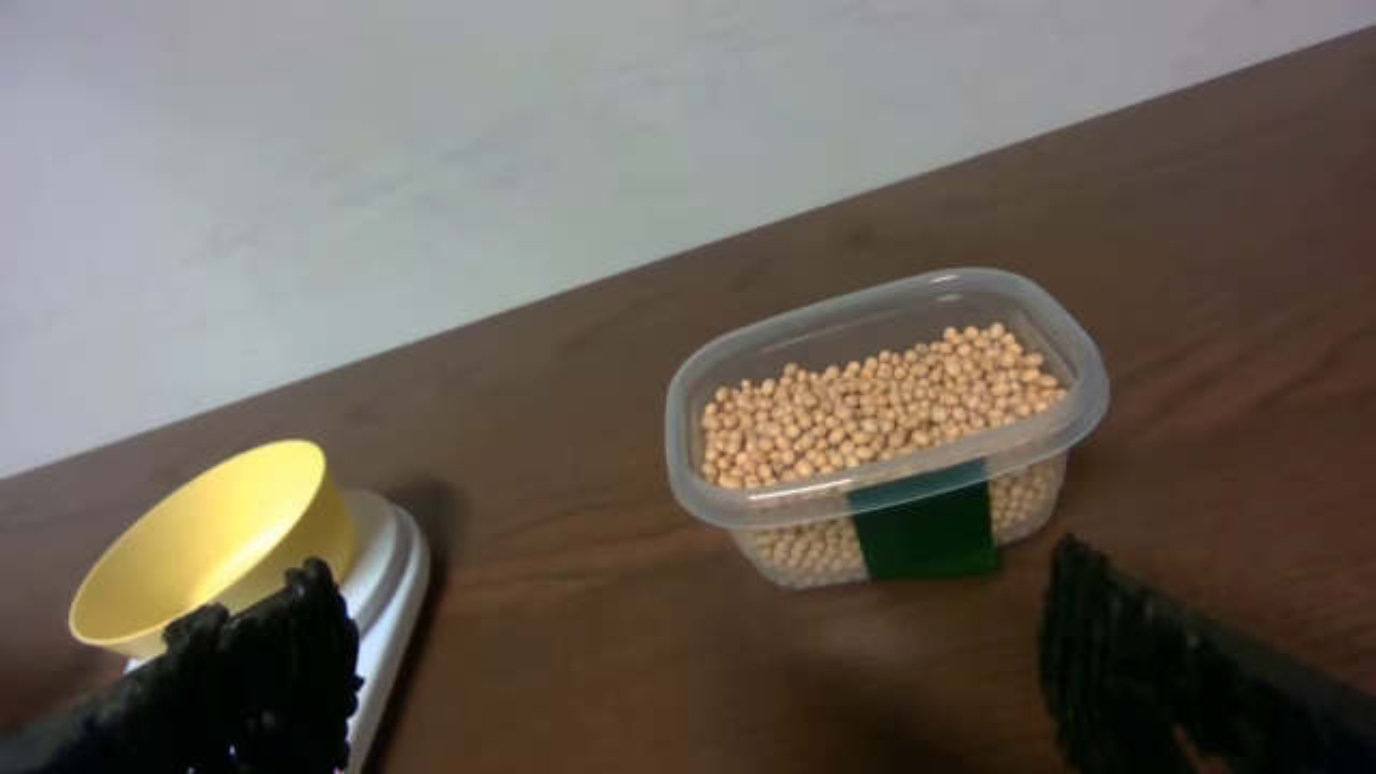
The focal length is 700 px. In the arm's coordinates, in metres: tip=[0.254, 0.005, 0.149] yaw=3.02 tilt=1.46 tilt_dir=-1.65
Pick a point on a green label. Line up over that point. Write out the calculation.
Green label: pixel (925, 536)
Spot straight below the gripper: below the picture
Offset right in the picture ~ 0.048 m
Offset up in the picture ~ 0.123 m
Picture right, in the arm's axes = (cos(yaw), sin(yaw)) = (cos(3.02), sin(3.02)) = (-0.993, 0.121)
Picture up, in the arm's axes = (-sin(yaw), cos(yaw)) = (-0.121, -0.993)
Move = offset right * picture right + offset up * picture up = 0.048 * (-0.993, 0.121) + 0.123 * (-0.121, -0.993) = (-0.063, -0.116) m
Goal = tip + move = (0.254, 0.005) + (-0.063, -0.116) = (0.191, -0.111) m
Distance to move = sqrt((-0.063)**2 + (-0.116)**2) = 0.132 m
Already lined up (within 0.02 m)? 0.132 >= 0.02, so no
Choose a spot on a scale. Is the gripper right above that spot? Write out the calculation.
Scale: pixel (383, 583)
Spot straight below the gripper: below the picture
Offset right in the picture ~ -0.195 m
Offset up in the picture ~ 0.169 m
Picture right, in the arm's axes = (cos(yaw), sin(yaw)) = (cos(3.02), sin(3.02)) = (-0.993, 0.121)
Picture up, in the arm's axes = (-sin(yaw), cos(yaw)) = (-0.121, -0.993)
Move = offset right * picture right + offset up * picture up = -0.195 * (-0.993, 0.121) + 0.169 * (-0.121, -0.993) = (0.173, -0.191) m
Goal = tip + move = (0.254, 0.005) + (0.173, -0.191) = (0.427, -0.186) m
Distance to move = sqrt(0.173**2 + (-0.191)**2) = 0.258 m
Lined up (within 0.02 m)? 0.258 >= 0.02, so no
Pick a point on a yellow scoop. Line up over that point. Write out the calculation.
Yellow scoop: pixel (254, 517)
Spot straight below the gripper: below the picture
Offset right in the picture ~ -0.274 m
Offset up in the picture ~ 0.210 m
Picture right, in the arm's axes = (cos(yaw), sin(yaw)) = (cos(3.02), sin(3.02)) = (-0.993, 0.121)
Picture up, in the arm's axes = (-sin(yaw), cos(yaw)) = (-0.121, -0.993)
Move = offset right * picture right + offset up * picture up = -0.274 * (-0.993, 0.121) + 0.210 * (-0.121, -0.993) = (0.247, -0.242) m
Goal = tip + move = (0.254, 0.005) + (0.247, -0.242) = (0.501, -0.237) m
Distance to move = sqrt(0.247**2 + (-0.242)**2) = 0.346 m
Already lined up (within 0.02 m)? 0.346 >= 0.02, so no
